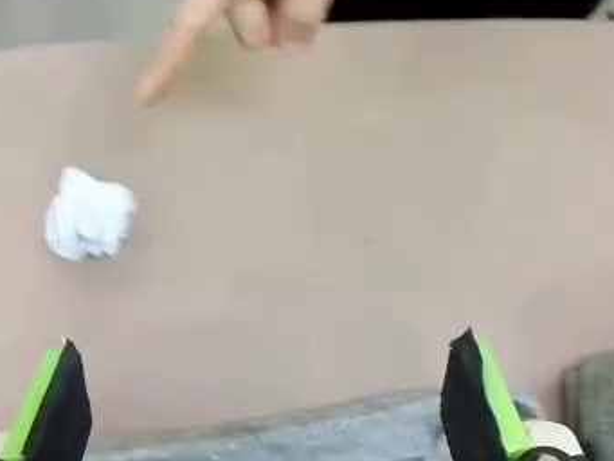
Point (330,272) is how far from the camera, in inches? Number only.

16.6

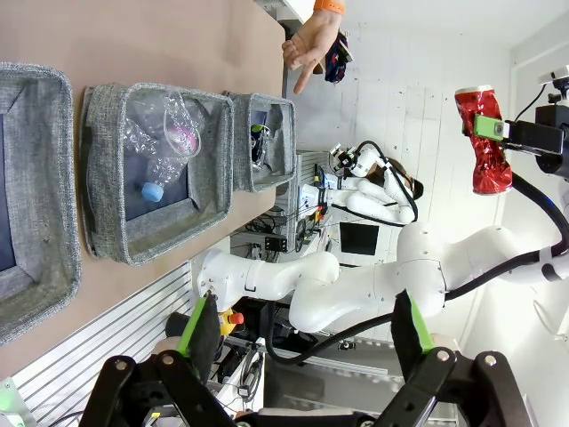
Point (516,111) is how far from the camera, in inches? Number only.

107.2

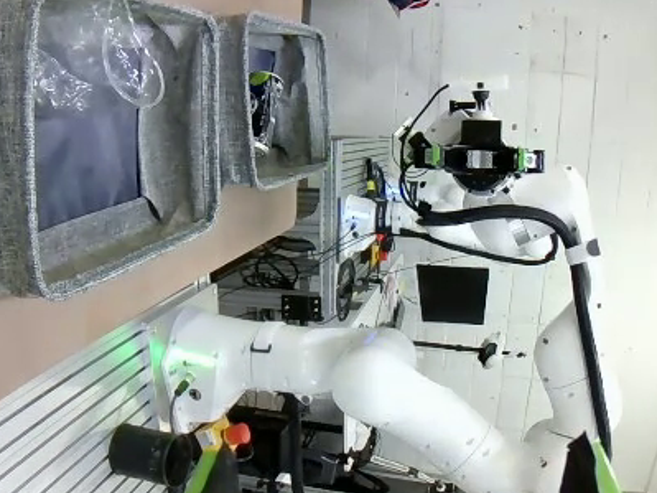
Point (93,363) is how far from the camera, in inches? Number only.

30.5

